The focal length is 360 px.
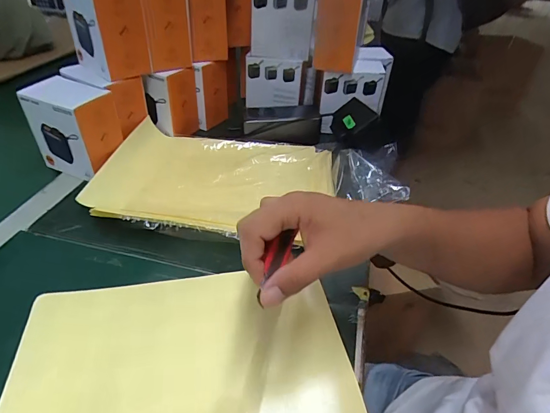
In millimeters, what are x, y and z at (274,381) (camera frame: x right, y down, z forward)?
(0, 149, 307)

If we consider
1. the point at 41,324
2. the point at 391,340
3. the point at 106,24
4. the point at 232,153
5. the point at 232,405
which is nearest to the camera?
the point at 232,405

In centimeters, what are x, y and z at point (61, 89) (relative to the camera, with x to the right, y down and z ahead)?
(-26.6, -14.5, 45.0)

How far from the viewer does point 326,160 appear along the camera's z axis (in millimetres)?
512

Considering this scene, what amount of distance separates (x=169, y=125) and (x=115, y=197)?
18.7 centimetres

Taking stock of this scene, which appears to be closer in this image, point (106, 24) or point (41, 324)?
point (41, 324)

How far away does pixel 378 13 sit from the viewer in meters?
1.279

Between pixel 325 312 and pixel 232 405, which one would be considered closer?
pixel 232 405

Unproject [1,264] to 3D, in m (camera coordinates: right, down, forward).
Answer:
(-0.286, 0.060, 0.378)

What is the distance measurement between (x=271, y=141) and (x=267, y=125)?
0.087 ft

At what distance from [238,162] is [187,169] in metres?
0.076

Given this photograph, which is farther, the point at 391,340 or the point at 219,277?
the point at 391,340

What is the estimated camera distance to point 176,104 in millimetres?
565

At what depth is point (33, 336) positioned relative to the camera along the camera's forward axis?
1.058 feet

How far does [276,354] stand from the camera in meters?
0.321

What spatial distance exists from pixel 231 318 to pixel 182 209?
0.537ft

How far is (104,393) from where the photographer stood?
29.6cm

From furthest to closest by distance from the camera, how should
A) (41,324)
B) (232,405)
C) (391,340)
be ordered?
(391,340) > (41,324) > (232,405)

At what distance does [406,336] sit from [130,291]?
101.1cm

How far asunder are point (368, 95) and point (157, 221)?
393 mm

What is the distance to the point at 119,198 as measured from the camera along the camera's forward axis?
43.8cm

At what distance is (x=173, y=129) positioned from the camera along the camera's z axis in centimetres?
59.1

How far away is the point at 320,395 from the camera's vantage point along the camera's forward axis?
0.990 feet
